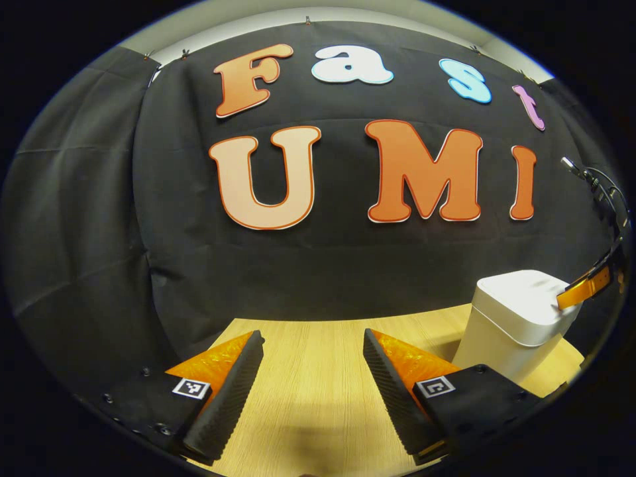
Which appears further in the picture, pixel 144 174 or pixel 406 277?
pixel 406 277

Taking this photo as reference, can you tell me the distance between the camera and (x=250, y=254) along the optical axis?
2.044 ft

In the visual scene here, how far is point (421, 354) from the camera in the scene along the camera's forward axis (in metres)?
0.096

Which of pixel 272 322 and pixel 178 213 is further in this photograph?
pixel 272 322

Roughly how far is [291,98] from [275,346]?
0.871 meters

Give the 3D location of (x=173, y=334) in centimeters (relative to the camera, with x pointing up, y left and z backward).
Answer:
(-35.4, 46.2, -49.4)

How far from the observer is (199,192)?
572mm

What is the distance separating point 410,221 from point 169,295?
78.5 centimetres

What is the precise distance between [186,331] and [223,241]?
1.226 ft

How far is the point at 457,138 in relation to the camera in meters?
0.477

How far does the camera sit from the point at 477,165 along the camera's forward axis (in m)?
0.500

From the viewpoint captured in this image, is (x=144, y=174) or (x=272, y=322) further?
(x=272, y=322)

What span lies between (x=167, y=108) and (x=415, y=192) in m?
0.863

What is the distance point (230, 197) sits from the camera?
566 millimetres

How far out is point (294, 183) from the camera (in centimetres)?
54.4

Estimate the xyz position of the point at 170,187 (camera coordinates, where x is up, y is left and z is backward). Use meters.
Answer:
(0.178, 0.443, -0.505)

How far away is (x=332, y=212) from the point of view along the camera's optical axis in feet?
1.879

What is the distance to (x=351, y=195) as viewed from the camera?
557 mm

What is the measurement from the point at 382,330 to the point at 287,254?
1.506 ft

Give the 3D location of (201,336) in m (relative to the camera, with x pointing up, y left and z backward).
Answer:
(-0.385, 0.399, -0.569)

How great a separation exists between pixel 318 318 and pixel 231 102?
891 millimetres
